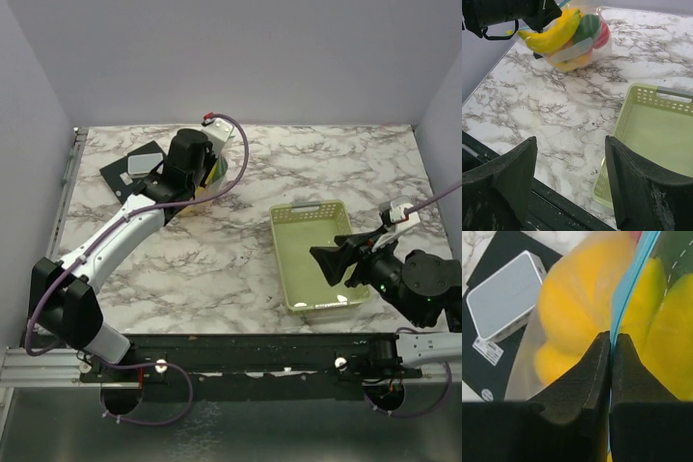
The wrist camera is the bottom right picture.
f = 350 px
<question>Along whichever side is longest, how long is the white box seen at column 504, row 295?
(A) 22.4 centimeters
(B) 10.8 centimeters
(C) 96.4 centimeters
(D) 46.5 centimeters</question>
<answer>B</answer>
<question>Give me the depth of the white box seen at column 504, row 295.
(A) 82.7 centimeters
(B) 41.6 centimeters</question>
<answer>B</answer>
